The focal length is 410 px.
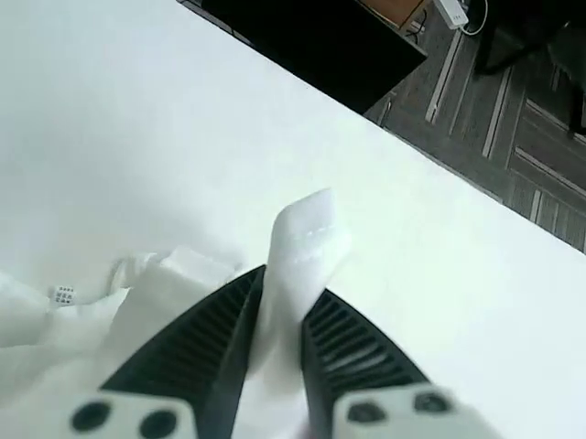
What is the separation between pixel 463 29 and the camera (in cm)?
165.0

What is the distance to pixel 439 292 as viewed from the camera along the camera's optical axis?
1.128 ft

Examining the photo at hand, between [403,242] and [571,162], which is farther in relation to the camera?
[571,162]

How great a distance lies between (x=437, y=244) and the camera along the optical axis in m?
0.356

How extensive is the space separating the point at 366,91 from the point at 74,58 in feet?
2.822

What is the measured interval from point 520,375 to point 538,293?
0.253 feet

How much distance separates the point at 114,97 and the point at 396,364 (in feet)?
0.945

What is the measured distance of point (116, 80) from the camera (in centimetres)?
30.6

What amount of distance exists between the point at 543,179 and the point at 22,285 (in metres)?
1.724

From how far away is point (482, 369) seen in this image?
13.27 inches

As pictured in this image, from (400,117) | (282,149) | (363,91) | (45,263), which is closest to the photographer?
(45,263)

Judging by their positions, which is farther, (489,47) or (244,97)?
(489,47)

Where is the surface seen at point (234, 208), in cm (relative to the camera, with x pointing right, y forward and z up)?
(-5.0, 30.8, 0.8)

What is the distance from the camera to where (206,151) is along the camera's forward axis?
0.313m

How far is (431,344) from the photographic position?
0.329m

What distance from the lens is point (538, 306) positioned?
0.372 m

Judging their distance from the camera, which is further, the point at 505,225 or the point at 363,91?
the point at 363,91

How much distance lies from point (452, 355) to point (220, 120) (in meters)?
0.263

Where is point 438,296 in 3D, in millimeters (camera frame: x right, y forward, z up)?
(113, 342, -64)

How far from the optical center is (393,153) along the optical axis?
36.8 centimetres

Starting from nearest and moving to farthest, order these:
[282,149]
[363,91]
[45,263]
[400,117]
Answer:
[45,263] → [282,149] → [363,91] → [400,117]

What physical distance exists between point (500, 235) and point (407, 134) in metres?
1.102

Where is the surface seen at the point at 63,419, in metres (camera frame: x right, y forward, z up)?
(-0.041, 0.072, -0.035)
